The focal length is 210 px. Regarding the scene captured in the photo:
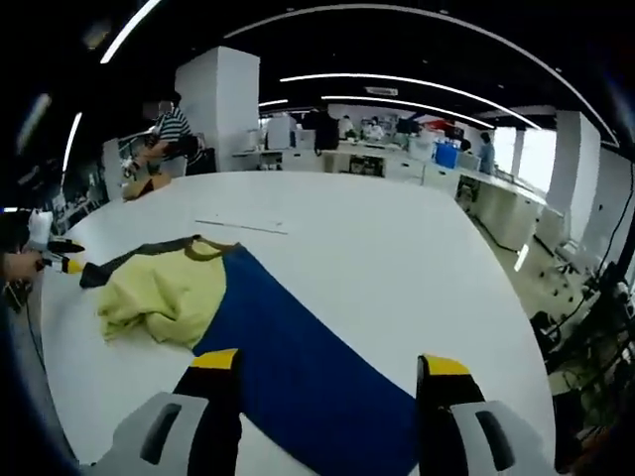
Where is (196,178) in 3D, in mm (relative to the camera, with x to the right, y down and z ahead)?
(-737, -445, 980)

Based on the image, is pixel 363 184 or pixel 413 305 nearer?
pixel 413 305

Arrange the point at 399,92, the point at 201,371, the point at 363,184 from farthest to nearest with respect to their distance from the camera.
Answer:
the point at 399,92, the point at 363,184, the point at 201,371

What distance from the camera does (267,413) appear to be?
13.7 centimetres

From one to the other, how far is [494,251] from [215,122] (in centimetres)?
383.4

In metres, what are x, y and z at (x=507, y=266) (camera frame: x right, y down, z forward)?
(1.957, 0.103, 1.643)

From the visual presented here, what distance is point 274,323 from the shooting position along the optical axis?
0.734 feet

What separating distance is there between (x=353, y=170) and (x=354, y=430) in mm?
4837

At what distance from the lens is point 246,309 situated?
234 millimetres

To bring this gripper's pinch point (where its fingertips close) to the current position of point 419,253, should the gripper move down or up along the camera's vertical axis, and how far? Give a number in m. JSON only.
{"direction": "up", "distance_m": 0.061}

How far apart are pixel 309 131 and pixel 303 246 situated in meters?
2.172

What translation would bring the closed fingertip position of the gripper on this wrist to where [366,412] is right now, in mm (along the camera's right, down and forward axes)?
(23, 75, 11)

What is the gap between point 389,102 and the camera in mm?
4310

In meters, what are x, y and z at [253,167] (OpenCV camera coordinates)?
(-1.113, -1.380, 2.893)

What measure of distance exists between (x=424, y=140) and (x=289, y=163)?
1.500 m

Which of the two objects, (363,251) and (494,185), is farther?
(494,185)

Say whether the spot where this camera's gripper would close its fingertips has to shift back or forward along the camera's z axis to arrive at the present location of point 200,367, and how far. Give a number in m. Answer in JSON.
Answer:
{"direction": "back", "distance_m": 0.047}

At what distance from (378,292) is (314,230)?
0.203 m

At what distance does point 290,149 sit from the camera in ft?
7.084

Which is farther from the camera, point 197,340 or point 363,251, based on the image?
point 363,251

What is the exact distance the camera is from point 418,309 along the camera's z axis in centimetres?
24.6

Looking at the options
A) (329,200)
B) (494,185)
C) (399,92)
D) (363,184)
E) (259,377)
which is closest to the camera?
(259,377)

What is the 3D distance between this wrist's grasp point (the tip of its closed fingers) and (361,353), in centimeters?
8.5

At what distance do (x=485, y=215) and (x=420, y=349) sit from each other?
3.143 metres

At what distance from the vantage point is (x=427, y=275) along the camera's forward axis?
30.6 centimetres

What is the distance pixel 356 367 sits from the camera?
0.182 metres

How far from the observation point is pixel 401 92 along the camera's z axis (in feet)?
13.289
